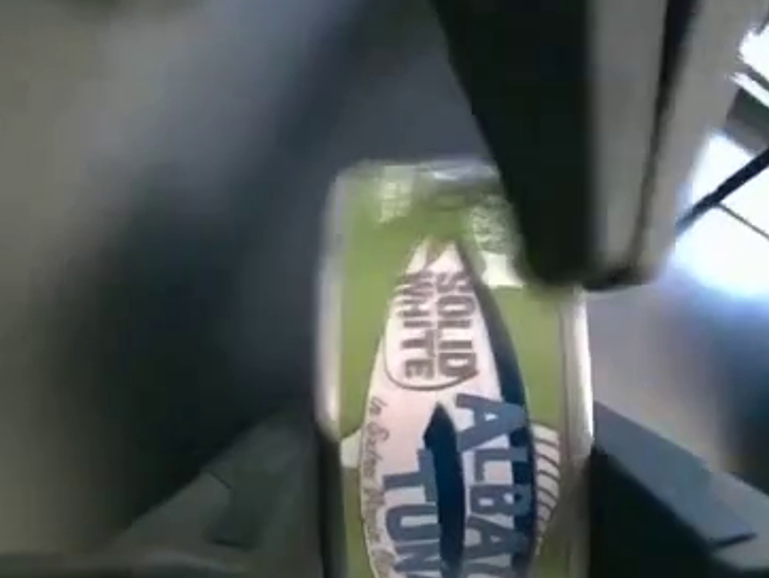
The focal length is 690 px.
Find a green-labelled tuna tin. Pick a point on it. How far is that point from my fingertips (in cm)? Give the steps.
Where the fingertips would meet: at (444, 413), depth ≈ 10.9 cm
Green-labelled tuna tin: at (451, 343), depth ≈ 8.5 cm
Ahead = object depth − fingertip depth = 8.5 − 10.9 = -2.4 cm
Right of the fingertips ≈ -0.2 cm
Down from the fingertips ≈ -1.3 cm
Total distance = √(ahead² + right² + down²) = √((-2.4)² + (-0.2)² + (-1.3)²) = 2.7 cm
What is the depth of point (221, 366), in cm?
15.7
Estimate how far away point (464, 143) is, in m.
0.267
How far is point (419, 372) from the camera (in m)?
0.085
